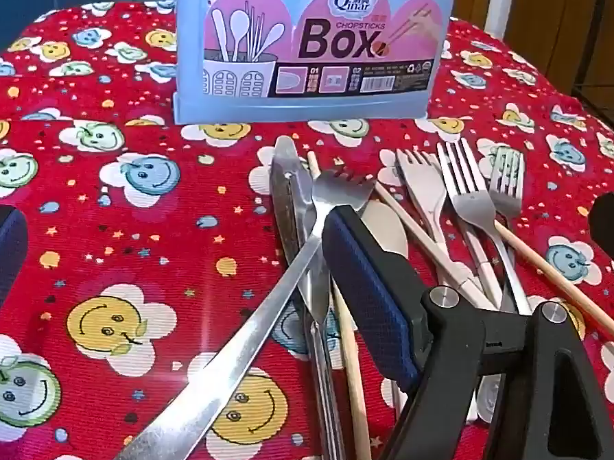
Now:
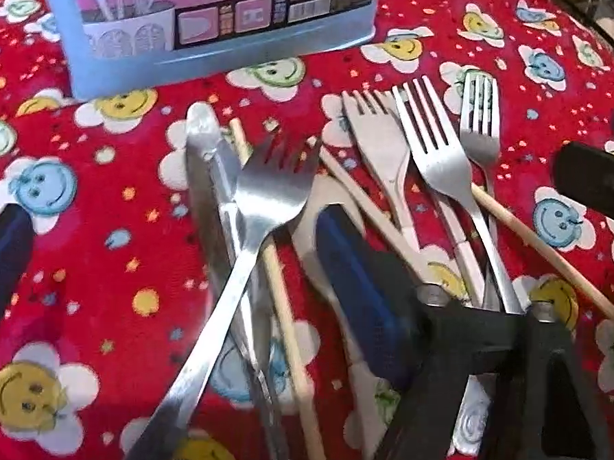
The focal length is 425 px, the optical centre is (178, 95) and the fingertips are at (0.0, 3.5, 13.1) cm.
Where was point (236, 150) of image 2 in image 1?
[310, 173]
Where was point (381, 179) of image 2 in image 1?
[422, 210]
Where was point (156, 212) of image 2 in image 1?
[241, 207]
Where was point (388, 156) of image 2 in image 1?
[429, 195]
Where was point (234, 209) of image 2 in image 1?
[305, 212]
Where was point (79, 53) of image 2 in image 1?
[193, 85]
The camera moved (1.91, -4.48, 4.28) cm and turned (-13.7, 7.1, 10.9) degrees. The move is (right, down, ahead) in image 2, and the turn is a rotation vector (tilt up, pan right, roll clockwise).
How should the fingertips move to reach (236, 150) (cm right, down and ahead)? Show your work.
Match in image 1: (310, 173)
Lens distortion: small
Without the rotation = (310, 173) rotated by (13.7, -7.1, -10.9) degrees = (256, 50)
Parallax in y = 50 − 150 = -100 px
Pixels from centre = 50 − 95 = -45 px
Depth = (focal length × move down − pixels from centre × move ahead) / parallax = (425 × (-4.48) − (-45) × 4.28) / (-100) = (-1904 − (-192.6)) / (-100) = -1711.4 / (-100) = 17.1 cm
Right of the camera = (x − centre x) × depth / focal length = (236 − 178) × 17.1 / 425 = 2.3 cm
Down from the camera = (y − centre y) × depth / focal length = (150 − 95) × 17.1 / 425 = 2.2 cm
Offset = (right, down, depth) − fingertips = (2.3, 2.2, 17.1) − (0.0, 3.5, 13.1) = (2.3, -1.3, 4.0) cm
Between the fingers? no
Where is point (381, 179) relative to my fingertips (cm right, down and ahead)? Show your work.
Match in image 1: (422, 210)
Lens distortion: noticeable, but triangulation still works here
Without the rotation = (422, 210) rotated by (13.7, -7.1, -10.9) degrees = (358, 63)
Parallax in y = 63 − 179 = -116 px
Pixels from centre = 63 − 95 = -32 px
Depth = (focal length × move down − pixels from centre × move ahead) / parallax = (425 × (-4.48) − (-32) × 4.28) / (-116) = (-1904 − (-136.96)) / (-116) = -1767.04 / (-116) = 15.2 cm
Right of the camera ≈ 8.0 cm
Down from the camera ≈ 3.3 cm
Offset = (right, down, depth) − fingertips = (8.0, 3.3, 15.2) − (0.0, 3.5, 13.1) = (8.0, -0.2, 2.1) cm
Between the fingers? no
